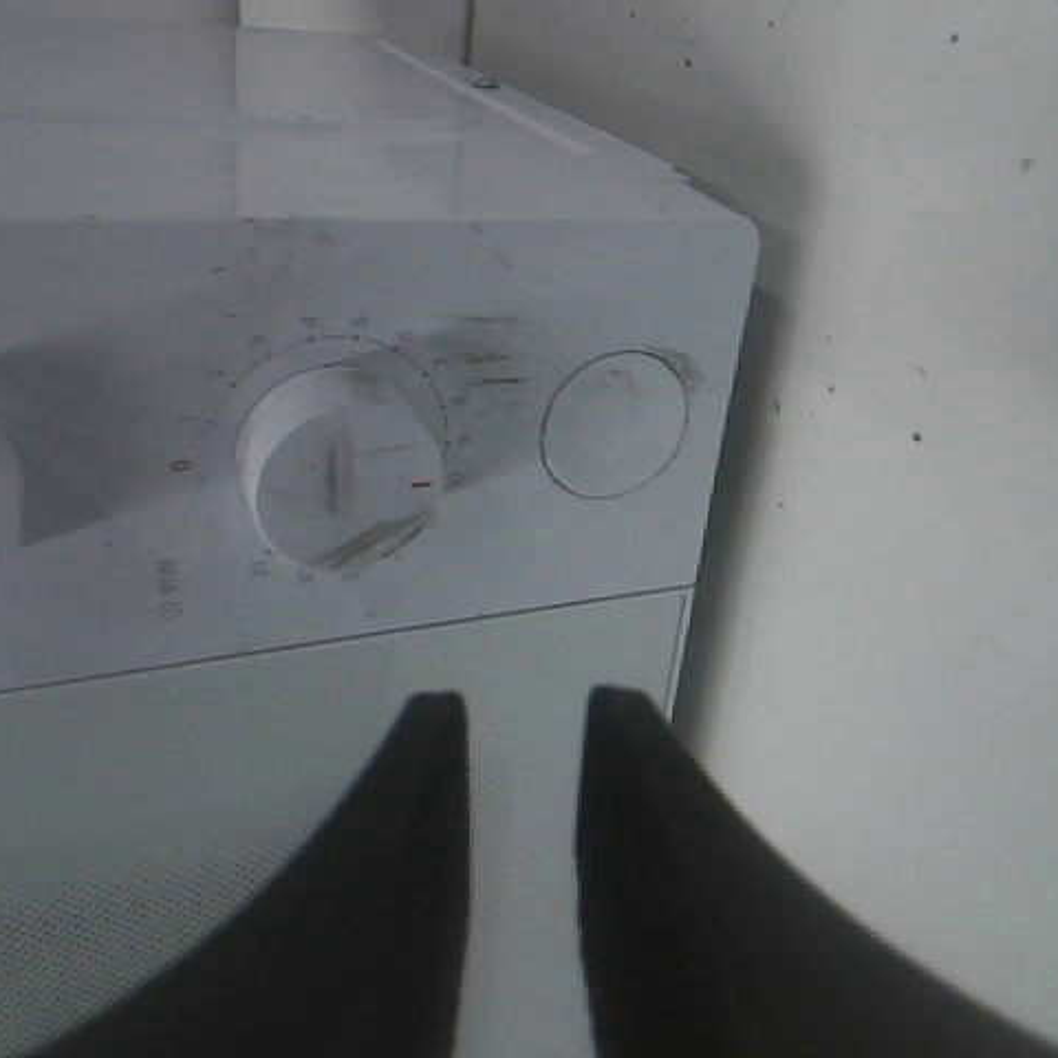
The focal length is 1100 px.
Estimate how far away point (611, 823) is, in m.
0.10
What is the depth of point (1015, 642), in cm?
19.8
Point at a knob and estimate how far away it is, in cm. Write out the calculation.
Location: (338, 457)
Edge pixels: (292, 377), (382, 556)
Span in pixels = √((382 - 292)² + (556 - 377)²) = 200 px
Actual span ≈ 3.9 cm
Depth = focal length × actual span / span in pixels = 1100 × 3.9 / 200 = 21.4 cm
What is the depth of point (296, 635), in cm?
23.7
